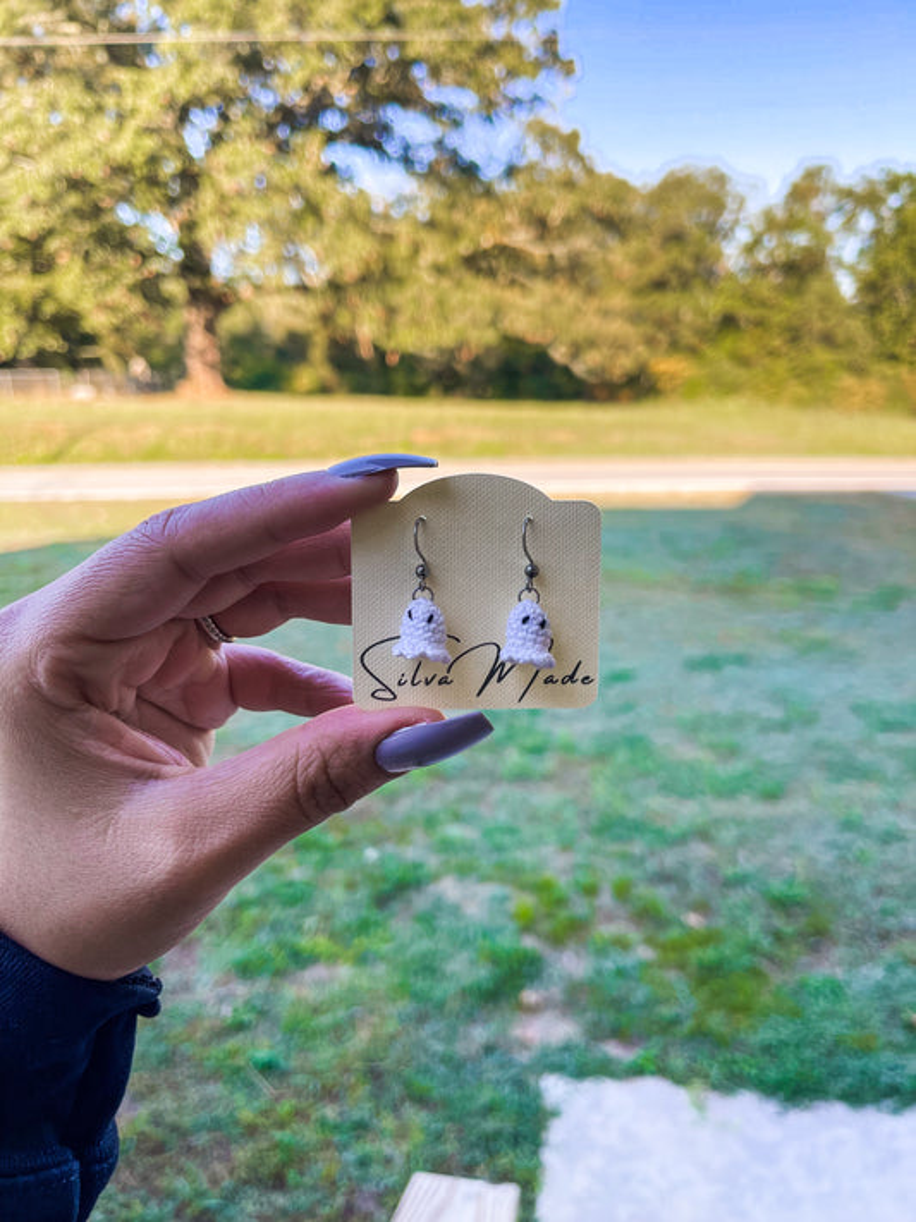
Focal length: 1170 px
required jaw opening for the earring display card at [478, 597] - 52 millimeters
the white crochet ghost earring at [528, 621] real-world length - 31 millimeters
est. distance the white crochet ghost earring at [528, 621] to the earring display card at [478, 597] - 13 millimeters
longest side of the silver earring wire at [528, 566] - 18 millimeters
